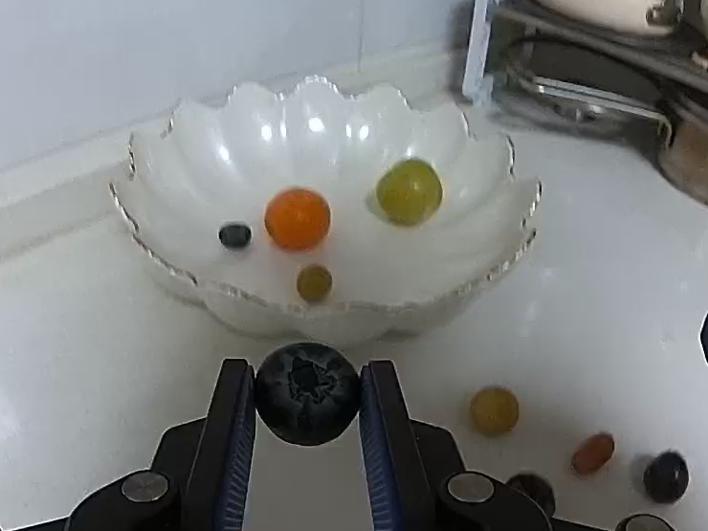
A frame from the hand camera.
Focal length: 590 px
### Is the dark blueberry at (304,382) or is the white scalloped bowl the farther one from the camera? Tell me briefly.
the white scalloped bowl

### check: width of the green fruit at (410,188) < 24 mm?
Nope.

### How far back from the lens is the green fruit at (410,188)? Roughly is fine. Tell me briefly.
417 mm or so.

### I want to know how far the white scalloped bowl at (214,166) is from the dark blueberry at (304,382). Roughly is fine. Tell me briefly.
Estimated: 361 mm.

